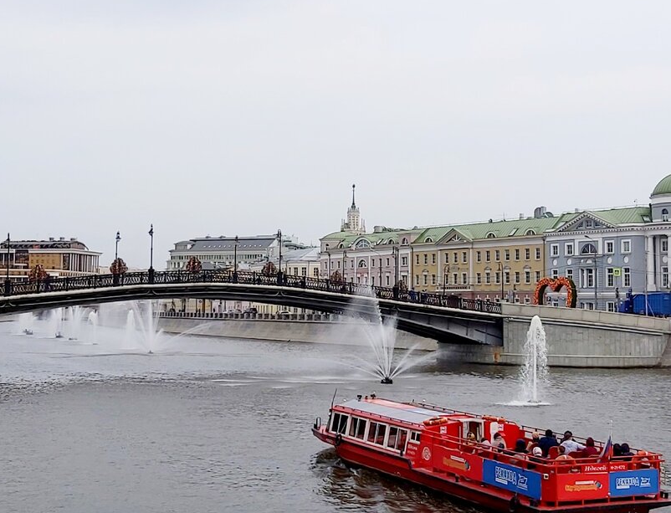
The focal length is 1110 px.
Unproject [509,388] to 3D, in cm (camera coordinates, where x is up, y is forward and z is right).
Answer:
(-821, 6950, 1084)

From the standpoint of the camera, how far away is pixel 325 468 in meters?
40.9

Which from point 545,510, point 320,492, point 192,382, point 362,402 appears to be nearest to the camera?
point 545,510

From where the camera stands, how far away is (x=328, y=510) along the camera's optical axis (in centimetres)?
3427

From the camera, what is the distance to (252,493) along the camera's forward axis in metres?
36.1

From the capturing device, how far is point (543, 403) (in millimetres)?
59928

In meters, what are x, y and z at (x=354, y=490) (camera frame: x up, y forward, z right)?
(-7.76, 37.15, 0.62)

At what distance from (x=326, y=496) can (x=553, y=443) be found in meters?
7.70

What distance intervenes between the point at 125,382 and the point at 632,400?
32286 millimetres

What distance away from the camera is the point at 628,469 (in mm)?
31522

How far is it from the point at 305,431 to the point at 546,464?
19.5 metres

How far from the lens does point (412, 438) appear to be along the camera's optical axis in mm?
37675

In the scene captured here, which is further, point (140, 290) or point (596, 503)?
point (140, 290)

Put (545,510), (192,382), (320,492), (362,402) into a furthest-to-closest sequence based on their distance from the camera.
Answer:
(192,382), (362,402), (320,492), (545,510)

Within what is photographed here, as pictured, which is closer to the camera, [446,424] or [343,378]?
[446,424]

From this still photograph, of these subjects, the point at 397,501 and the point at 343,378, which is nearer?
the point at 397,501

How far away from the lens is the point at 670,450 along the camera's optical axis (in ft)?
143

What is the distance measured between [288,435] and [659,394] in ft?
85.7

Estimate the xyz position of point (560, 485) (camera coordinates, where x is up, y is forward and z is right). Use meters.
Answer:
(-6.31, 30.87, 6.21)

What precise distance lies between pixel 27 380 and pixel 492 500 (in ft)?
163

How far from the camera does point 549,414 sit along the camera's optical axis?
55299mm

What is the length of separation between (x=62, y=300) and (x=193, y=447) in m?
35.4

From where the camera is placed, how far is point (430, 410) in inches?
1617
